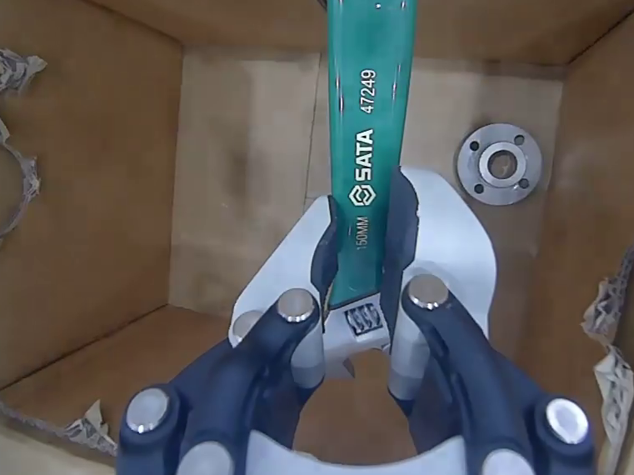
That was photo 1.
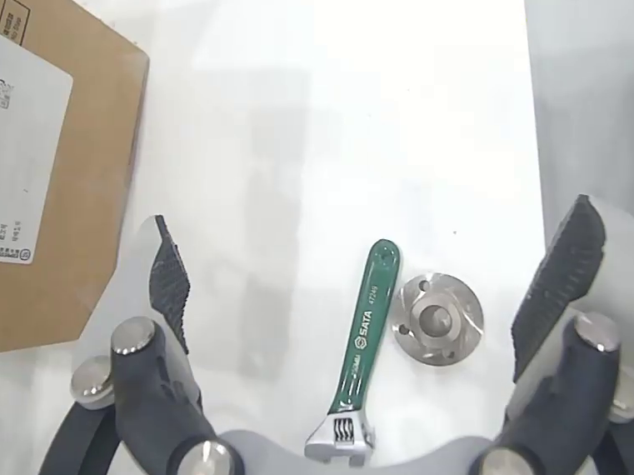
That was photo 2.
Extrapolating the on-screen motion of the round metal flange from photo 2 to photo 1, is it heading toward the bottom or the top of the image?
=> the top
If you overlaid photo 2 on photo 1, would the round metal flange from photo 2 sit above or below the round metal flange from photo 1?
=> below
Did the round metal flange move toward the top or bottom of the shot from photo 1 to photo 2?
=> bottom
